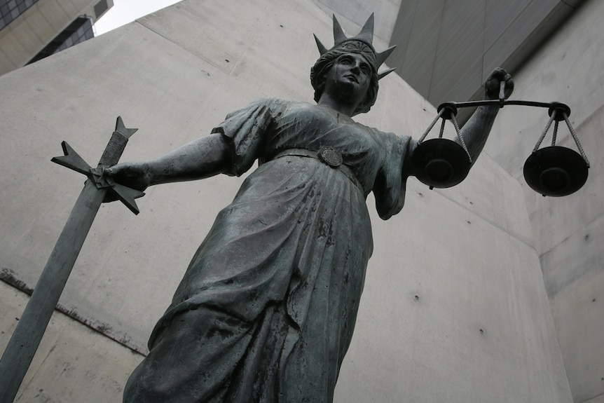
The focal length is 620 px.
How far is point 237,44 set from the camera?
5398mm

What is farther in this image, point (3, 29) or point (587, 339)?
point (3, 29)

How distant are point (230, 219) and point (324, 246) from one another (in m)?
0.30

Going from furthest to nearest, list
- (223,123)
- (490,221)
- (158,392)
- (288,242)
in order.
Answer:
1. (490,221)
2. (223,123)
3. (288,242)
4. (158,392)

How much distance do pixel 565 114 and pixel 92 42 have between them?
350cm

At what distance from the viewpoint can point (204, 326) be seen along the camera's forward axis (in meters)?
1.54

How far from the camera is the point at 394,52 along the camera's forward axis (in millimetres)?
13164

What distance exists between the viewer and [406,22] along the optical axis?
44.2ft

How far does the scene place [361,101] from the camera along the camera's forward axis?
262 cm

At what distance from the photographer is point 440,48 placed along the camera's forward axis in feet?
36.0

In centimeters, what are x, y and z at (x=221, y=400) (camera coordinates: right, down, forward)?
(-19, 48, 149)

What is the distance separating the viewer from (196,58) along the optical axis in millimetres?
5020

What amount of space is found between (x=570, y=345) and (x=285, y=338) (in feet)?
13.4

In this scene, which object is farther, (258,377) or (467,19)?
(467,19)

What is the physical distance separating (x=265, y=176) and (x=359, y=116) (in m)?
3.74

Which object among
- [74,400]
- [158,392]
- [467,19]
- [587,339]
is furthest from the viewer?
[467,19]

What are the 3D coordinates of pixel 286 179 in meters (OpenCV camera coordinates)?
(-0.05, -0.07, 2.04)

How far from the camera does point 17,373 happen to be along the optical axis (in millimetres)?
1598

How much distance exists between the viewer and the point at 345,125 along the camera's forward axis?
2.31 metres

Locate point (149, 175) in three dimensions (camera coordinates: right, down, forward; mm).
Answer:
(-501, -85, 2033)

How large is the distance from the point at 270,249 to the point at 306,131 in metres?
0.63

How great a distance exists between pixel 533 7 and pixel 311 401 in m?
7.91

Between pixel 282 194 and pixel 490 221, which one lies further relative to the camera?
pixel 490 221
